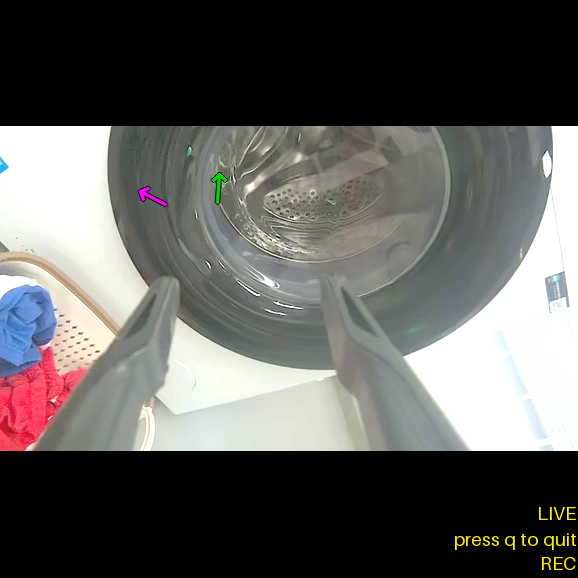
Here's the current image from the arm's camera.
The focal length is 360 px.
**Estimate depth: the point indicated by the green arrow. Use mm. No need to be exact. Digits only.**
462

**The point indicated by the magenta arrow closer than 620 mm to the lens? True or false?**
true

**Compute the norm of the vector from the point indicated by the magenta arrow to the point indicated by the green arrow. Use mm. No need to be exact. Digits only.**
104

